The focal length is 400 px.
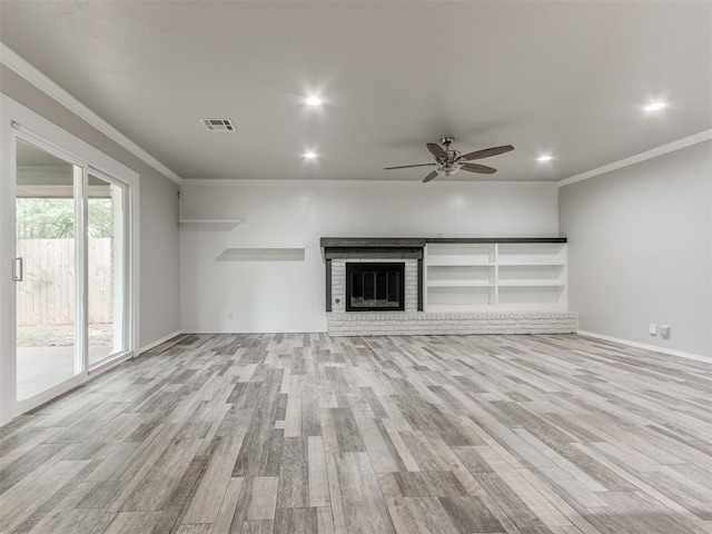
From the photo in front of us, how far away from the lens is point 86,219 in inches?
155

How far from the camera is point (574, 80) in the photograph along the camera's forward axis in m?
3.28

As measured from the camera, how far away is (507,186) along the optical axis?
7.35 meters

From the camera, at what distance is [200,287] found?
691 cm

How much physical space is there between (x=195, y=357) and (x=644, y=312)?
5977 mm

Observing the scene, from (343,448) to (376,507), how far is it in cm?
62

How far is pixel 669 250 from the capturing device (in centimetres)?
510

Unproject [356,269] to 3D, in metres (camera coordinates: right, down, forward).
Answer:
(0.01, 0.05, 6.93)

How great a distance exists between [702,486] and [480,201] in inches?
232

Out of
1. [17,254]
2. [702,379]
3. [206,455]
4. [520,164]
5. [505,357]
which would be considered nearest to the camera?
[206,455]

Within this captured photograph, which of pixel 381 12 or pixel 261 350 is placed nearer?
pixel 381 12

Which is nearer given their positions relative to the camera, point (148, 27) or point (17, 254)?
point (148, 27)

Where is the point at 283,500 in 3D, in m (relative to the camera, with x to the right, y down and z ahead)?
(-0.33, 1.05, 1.80)

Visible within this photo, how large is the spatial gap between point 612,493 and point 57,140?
459cm

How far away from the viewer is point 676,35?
8.63 feet

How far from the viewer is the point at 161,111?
12.8 ft

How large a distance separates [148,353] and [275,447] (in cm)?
366

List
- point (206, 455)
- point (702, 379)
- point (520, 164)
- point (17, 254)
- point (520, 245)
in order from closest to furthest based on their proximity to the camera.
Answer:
point (206, 455), point (17, 254), point (702, 379), point (520, 164), point (520, 245)

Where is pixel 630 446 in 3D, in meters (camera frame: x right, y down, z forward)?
(1.63, 1.07, 2.37)

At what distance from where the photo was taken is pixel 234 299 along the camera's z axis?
696 centimetres

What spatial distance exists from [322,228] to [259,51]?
4.40 m

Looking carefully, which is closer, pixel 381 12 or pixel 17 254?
pixel 381 12

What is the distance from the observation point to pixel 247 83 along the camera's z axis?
3.28 meters
